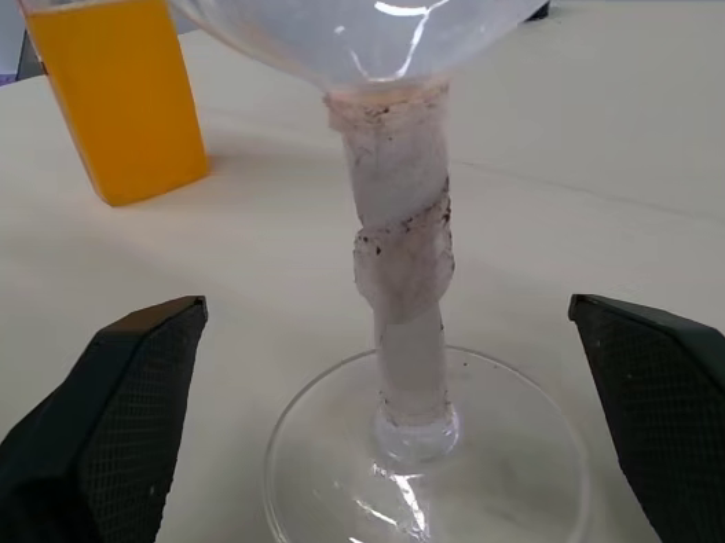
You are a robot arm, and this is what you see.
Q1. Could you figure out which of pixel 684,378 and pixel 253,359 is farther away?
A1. Pixel 253,359.

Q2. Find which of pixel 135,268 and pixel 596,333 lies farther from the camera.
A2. Pixel 135,268.

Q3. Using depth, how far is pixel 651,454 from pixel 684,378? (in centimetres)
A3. 1.4 cm.

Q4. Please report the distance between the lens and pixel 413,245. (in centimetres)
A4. 8.0 cm.

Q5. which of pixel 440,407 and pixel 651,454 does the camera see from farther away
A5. Pixel 440,407.

